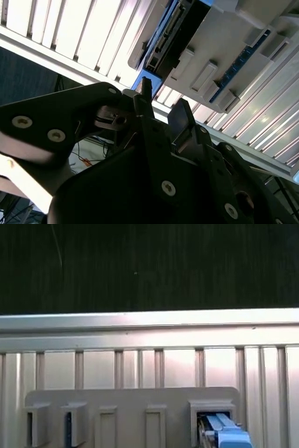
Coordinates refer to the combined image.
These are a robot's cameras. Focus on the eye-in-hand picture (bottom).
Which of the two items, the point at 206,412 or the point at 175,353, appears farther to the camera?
the point at 175,353

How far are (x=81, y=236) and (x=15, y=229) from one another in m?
0.237

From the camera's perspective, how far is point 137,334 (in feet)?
1.113

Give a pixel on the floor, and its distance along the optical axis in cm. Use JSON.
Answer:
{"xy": [165, 234], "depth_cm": 116.6}

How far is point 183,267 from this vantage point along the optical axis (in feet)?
3.752

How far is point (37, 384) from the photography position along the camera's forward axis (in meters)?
0.345

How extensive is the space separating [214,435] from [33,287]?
1122 mm

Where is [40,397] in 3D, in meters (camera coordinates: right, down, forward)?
(-0.103, 0.059, 0.336)

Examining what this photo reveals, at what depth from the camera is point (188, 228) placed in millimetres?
1158

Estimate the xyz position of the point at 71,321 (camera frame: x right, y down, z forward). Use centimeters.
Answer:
(-7.6, -1.4, 34.6)

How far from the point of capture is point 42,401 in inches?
13.17

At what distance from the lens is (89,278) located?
1.185 m

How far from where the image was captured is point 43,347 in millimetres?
347

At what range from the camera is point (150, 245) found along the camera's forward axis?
116.8 centimetres

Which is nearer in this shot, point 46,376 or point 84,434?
point 84,434

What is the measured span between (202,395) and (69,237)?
102.4cm

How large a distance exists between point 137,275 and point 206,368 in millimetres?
871

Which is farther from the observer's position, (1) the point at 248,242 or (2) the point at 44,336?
(1) the point at 248,242
